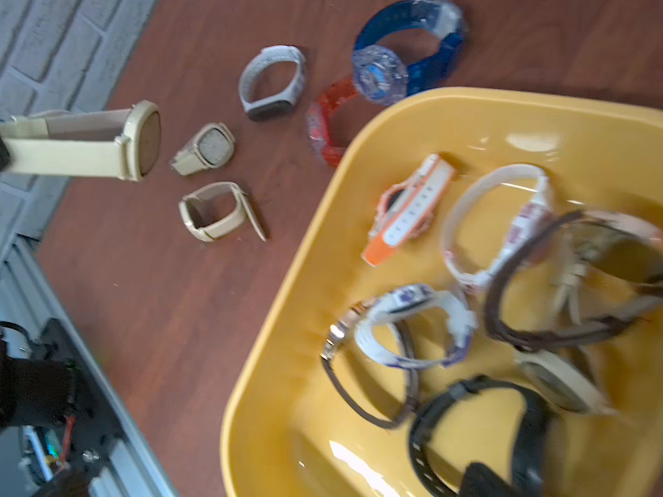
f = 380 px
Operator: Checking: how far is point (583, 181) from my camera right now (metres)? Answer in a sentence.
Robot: The camera's distance to point (583, 181) comes out to 0.218 metres.
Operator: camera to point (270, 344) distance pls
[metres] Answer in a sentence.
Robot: The camera sees point (270, 344) at a depth of 0.225 metres.
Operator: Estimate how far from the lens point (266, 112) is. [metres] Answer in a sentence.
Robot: The distance from the camera to point (266, 112) is 0.350 metres.
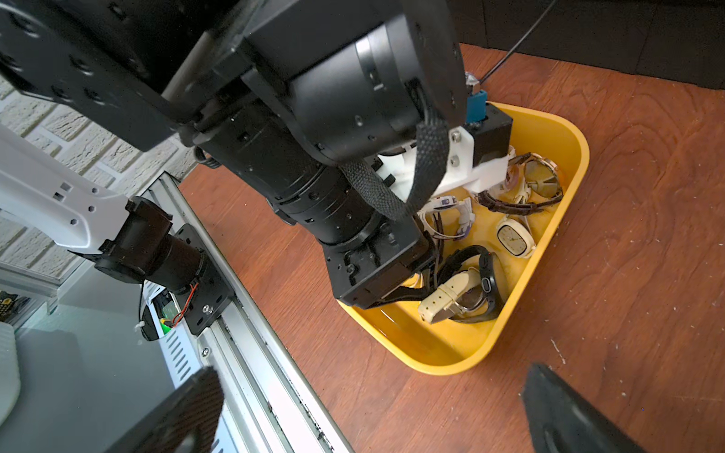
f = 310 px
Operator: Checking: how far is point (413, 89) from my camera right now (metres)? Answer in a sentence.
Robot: The camera's distance to point (413, 89) comes out to 0.100 metres.
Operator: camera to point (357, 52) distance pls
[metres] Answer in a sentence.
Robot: The camera sees point (357, 52) at a depth of 0.098 metres.
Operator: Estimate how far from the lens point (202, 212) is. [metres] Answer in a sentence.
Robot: The distance from the camera to point (202, 212) is 0.545 metres.
